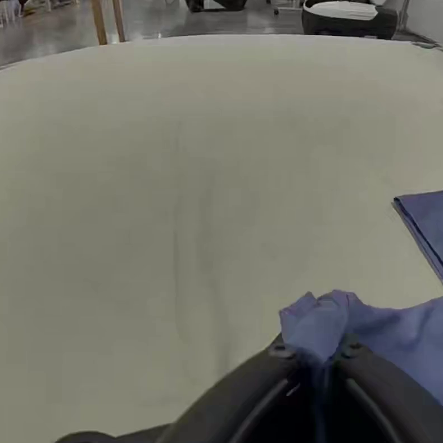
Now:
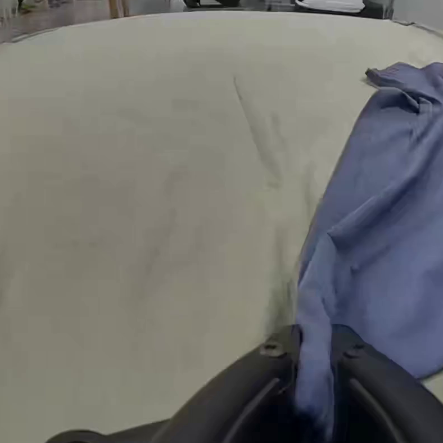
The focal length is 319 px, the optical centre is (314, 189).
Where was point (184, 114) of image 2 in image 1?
[85, 310]
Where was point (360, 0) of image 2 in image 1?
[372, 7]
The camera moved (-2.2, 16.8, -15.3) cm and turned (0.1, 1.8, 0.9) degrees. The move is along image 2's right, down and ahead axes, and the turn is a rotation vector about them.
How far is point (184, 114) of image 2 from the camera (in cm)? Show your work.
Same point in image 1: (85, 310)
Lens distortion: too large to triangulate
Depth ~ 32.2 cm
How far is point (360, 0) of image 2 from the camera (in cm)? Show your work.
Same point in image 1: (372, 7)
Lens distortion: too large to triangulate
Depth ~ 227.8 cm
